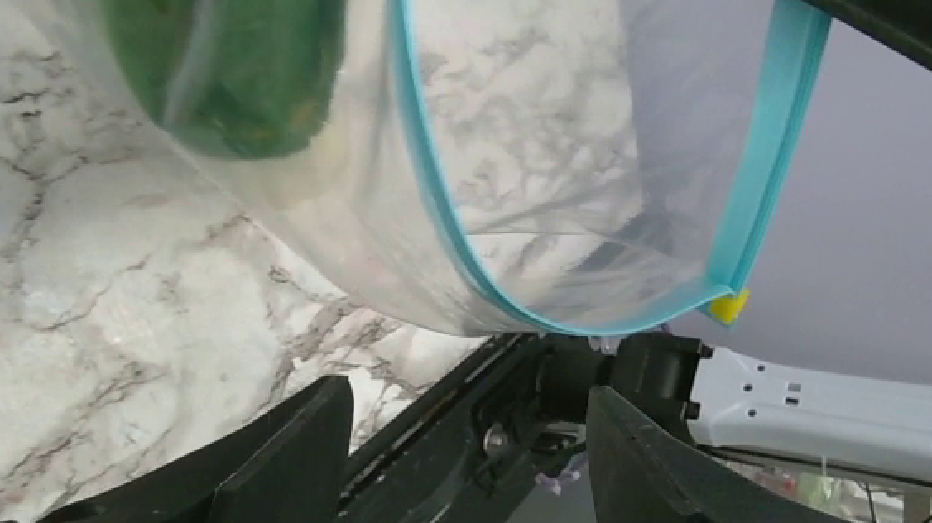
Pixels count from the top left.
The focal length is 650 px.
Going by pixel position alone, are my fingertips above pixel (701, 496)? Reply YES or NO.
YES
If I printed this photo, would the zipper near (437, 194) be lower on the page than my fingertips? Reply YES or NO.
NO
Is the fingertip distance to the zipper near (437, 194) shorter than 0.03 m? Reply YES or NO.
NO
